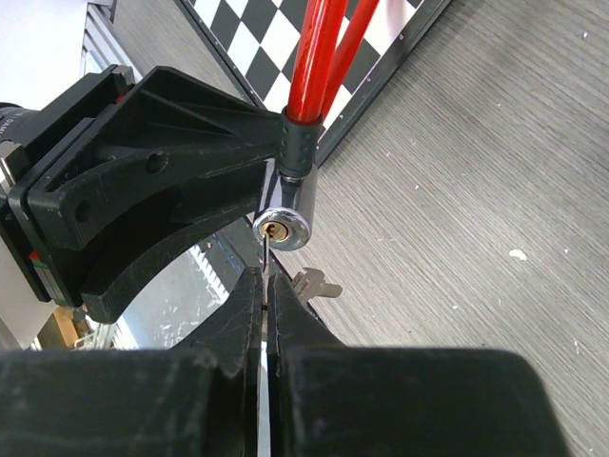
Is the surface at (283, 269) out past 800 mm from the camera? Return a boolean.
false
Is the surface at (406, 108) out past 140 mm from the camera? Return a boolean.
true
Is the surface at (262, 129) out past 100 mm from the camera? Return a boolean.
true
Is the surface at (397, 215) out past 700 mm from the camera? Return a boolean.
false
